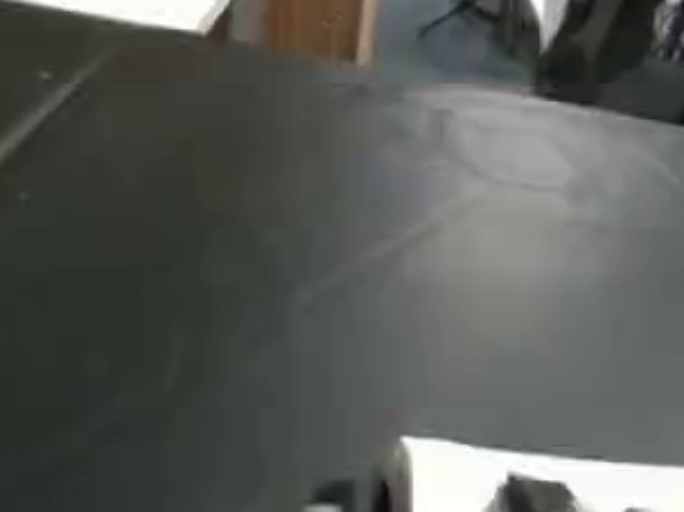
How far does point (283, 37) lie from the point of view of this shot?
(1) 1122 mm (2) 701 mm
(1) 1122 mm
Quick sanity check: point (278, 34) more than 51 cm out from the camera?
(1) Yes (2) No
(1) Yes
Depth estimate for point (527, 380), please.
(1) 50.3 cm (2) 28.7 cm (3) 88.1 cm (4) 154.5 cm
(2) 28.7 cm
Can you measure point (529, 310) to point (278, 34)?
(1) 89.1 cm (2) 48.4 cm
(1) 89.1 cm
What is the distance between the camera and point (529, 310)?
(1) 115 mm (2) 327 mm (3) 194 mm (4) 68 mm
(2) 327 mm
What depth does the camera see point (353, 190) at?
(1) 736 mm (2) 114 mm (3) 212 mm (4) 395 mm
(4) 395 mm
